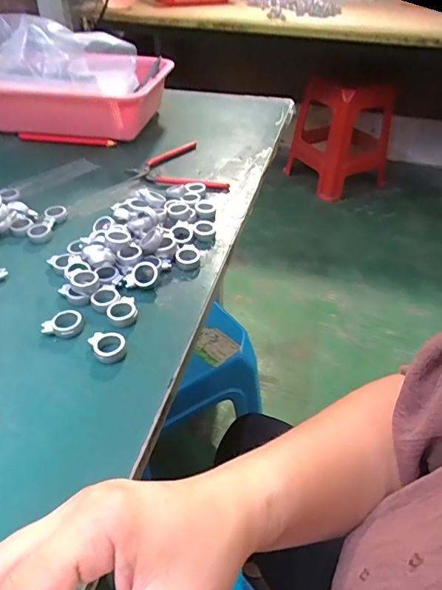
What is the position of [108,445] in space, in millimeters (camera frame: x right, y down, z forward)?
(-78, 105, 301)

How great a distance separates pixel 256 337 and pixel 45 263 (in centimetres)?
94.7

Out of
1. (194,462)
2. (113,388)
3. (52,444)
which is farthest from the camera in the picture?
(194,462)

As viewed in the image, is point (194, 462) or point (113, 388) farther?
point (194, 462)

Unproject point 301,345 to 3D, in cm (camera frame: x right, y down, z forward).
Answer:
(24.9, 15.6, 133.1)

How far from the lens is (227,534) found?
0.18 meters

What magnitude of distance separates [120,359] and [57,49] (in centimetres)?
47.3

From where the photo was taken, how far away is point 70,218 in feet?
1.71

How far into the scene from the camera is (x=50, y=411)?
1.061ft

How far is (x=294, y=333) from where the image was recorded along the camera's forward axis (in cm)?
136.3

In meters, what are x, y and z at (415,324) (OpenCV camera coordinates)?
(0.631, 0.097, 1.404)

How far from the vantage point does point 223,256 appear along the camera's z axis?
0.46 meters

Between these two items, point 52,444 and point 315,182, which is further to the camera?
point 315,182

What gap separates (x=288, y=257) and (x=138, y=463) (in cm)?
144.5

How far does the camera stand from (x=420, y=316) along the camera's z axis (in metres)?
1.44

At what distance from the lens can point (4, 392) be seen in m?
0.33

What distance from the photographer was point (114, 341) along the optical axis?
36.2 cm

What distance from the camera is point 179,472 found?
1.02 metres

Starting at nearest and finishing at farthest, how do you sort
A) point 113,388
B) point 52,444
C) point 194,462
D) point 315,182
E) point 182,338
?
point 52,444
point 113,388
point 182,338
point 194,462
point 315,182

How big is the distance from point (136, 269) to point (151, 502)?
27.4cm

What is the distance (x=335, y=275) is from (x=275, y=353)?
46.7 cm

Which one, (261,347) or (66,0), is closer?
(261,347)

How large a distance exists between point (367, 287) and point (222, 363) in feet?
3.42
